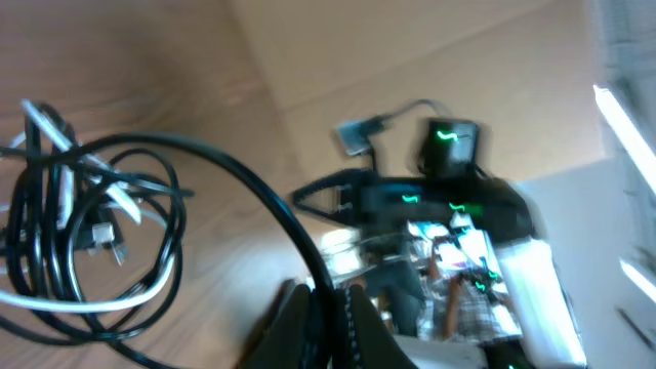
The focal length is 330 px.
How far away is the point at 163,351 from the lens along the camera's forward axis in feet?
1.344

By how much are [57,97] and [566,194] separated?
3955mm

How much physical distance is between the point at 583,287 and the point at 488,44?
3.926 m

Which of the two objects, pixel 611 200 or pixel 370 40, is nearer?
pixel 370 40

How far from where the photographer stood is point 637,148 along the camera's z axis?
9.754 feet

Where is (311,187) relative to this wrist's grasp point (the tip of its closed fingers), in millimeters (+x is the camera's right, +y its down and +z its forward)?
(-19, -31, 261)

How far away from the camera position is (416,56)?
33.33 inches

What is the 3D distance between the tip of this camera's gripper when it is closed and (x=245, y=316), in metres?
0.538

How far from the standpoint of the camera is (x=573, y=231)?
11.157ft

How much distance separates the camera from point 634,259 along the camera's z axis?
11.046ft

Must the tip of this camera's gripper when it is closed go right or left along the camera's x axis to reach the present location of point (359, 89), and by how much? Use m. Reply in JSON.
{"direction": "right", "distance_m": 0.079}

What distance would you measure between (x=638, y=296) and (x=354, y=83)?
435.5 centimetres

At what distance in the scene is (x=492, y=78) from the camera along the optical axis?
832 millimetres

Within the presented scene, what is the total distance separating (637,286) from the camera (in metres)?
3.461

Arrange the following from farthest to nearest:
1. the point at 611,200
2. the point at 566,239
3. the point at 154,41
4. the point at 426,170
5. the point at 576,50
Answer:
the point at 566,239 → the point at 611,200 → the point at 576,50 → the point at 154,41 → the point at 426,170

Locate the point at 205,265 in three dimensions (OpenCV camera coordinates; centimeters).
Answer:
(-19.5, 12.7, 51.9)

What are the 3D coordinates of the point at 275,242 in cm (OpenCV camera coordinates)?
(-12.2, 12.8, 74.1)

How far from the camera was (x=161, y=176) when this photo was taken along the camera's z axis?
0.488 meters

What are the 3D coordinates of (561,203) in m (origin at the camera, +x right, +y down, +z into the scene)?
(2.330, 0.187, 3.331)

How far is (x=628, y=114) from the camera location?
9.672ft

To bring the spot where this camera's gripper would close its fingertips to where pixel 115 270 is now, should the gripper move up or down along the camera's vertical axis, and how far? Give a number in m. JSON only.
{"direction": "down", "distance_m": 0.065}

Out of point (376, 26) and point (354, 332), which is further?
point (376, 26)

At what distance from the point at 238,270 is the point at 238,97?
397 mm

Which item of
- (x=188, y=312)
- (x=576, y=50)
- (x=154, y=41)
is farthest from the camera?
(x=576, y=50)

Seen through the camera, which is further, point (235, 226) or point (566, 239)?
point (566, 239)

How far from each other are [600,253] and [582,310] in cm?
73.3

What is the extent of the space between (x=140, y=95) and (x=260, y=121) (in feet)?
1.205
